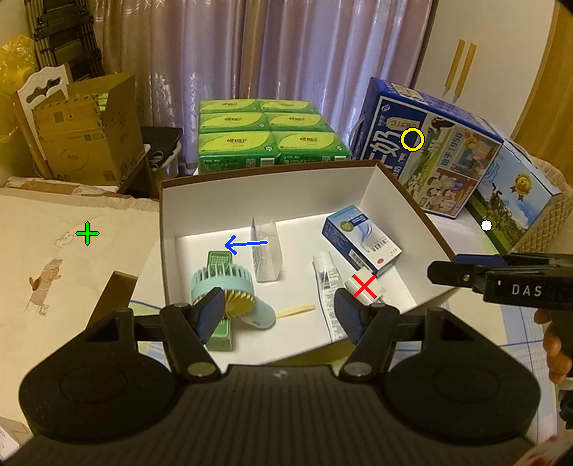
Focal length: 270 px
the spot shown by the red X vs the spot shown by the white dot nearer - the spot shown by the red X
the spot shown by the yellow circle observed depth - 41.1 centimetres
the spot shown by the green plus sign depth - 70.3 centimetres
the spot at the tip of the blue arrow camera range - 40.6 centimetres
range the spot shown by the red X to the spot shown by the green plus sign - 82.5 centimetres
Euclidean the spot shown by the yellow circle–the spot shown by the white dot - 32.2 centimetres
